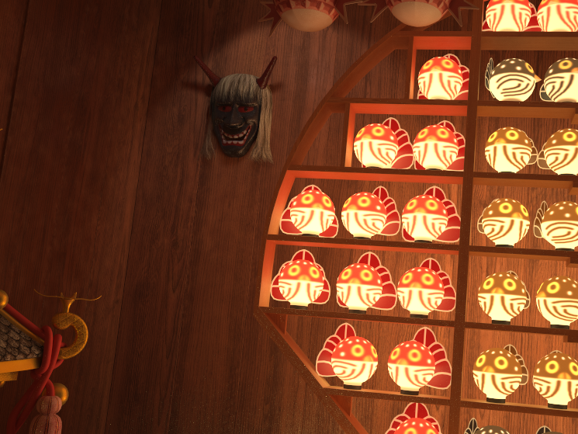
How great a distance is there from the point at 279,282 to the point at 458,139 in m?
0.71

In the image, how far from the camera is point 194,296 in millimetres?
2816

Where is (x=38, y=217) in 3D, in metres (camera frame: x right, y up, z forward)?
(-0.82, 0.00, 2.36)

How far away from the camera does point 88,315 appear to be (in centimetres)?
267

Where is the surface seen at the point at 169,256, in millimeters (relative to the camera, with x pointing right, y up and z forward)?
(-483, -163, 2875)

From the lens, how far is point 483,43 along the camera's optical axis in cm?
209

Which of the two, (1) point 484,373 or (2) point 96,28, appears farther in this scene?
(2) point 96,28

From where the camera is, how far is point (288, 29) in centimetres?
292

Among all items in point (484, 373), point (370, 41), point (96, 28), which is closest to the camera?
point (484, 373)

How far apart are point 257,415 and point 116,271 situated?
809mm

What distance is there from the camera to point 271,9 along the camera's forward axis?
2093 mm

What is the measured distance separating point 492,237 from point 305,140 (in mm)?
655

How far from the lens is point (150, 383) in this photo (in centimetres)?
280

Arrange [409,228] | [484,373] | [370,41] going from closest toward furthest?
[484,373]
[409,228]
[370,41]

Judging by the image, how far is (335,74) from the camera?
2.83m

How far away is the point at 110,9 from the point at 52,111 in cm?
55

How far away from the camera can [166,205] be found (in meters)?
2.92

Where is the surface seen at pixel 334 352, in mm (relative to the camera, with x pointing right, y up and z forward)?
(135, -399, 2016)

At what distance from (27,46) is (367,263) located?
4.13 feet

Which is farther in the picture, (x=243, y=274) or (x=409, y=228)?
(x=243, y=274)

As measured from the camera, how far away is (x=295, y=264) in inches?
81.9

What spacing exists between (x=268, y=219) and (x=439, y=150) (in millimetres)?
559
